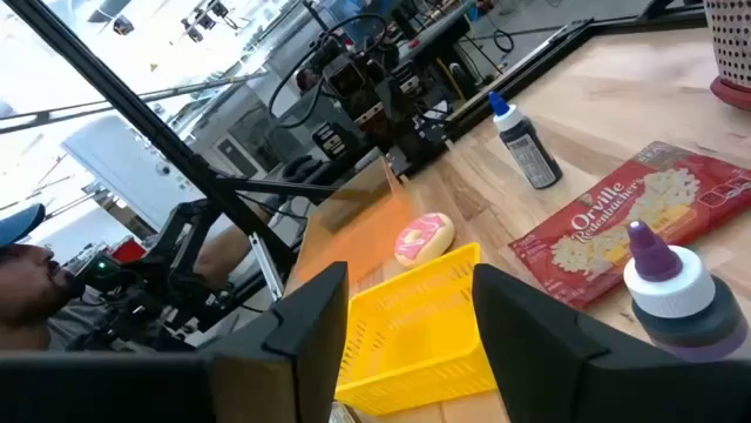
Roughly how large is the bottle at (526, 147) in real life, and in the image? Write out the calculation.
Actual size ≈ 12.2 cm
Opposite edges: (490, 92), (552, 185)
Apparent size = √((552 - 490)² + (185 - 92)²) = 112 px
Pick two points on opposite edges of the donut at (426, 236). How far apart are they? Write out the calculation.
Actual size ≈ 8.1 cm
Opposite edges: (394, 254), (453, 225)
Apparent size = √((453 - 394)² + (254 - 225)²) = 66 px
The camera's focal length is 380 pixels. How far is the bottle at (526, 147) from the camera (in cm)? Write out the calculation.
Distance = focal length × actual size / apparent size = 380 × 12.2 / 112 = 41.4 cm
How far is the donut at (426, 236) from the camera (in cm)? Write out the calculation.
Distance = focal length × actual size / apparent size = 380 × 8.1 / 66 = 46.6 cm
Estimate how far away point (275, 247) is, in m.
0.803
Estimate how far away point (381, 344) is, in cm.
37.2
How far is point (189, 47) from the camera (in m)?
3.280
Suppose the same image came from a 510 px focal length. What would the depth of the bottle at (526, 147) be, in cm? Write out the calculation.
Distance = focal length × actual size / apparent size = 510 × 12.2 / 112 = 55.6 cm
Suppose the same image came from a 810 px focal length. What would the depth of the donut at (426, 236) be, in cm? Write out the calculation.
Distance = focal length × actual size / apparent size = 810 × 8.1 / 66 = 99.4 cm
